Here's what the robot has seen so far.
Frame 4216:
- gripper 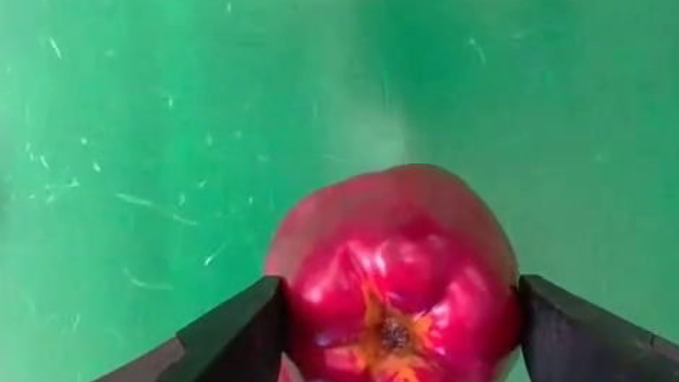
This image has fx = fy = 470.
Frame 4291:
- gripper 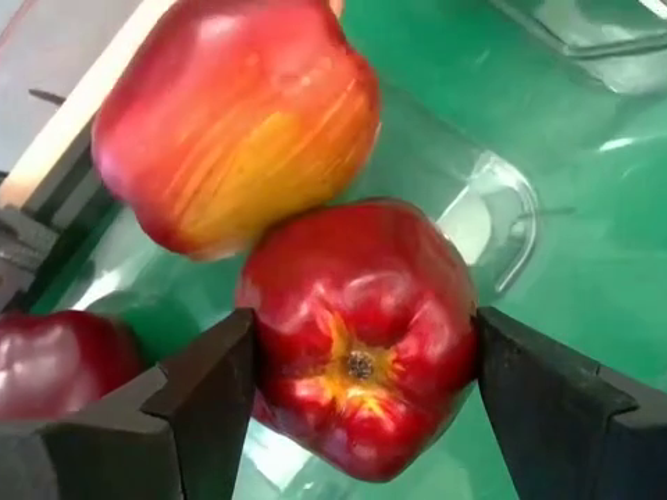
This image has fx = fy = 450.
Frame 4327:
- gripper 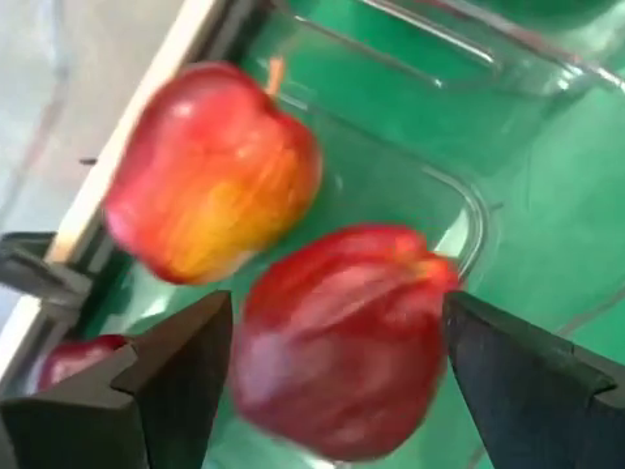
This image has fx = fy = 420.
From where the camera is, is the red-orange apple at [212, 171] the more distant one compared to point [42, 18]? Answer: No
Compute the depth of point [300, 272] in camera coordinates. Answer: It's roughly 13.1 cm from the lens.
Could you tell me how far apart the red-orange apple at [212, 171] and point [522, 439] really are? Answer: 11.0 cm or so.
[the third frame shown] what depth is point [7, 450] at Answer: Point [7, 450] sits about 3.5 cm away.
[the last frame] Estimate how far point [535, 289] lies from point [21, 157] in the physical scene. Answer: 27.7 cm or so.
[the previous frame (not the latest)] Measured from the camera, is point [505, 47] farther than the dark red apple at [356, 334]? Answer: Yes
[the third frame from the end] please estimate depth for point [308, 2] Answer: Close to 18.2 cm.
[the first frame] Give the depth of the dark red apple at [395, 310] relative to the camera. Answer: The dark red apple at [395, 310] sits about 9.1 cm away.
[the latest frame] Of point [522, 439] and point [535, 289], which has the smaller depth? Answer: Point [522, 439] is the nearer one.
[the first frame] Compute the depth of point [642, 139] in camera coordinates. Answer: Looks like 16.6 cm.
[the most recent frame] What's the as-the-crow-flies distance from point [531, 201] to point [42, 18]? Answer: Estimated: 27.5 cm.
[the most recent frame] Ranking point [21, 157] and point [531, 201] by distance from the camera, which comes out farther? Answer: It's point [21, 157].
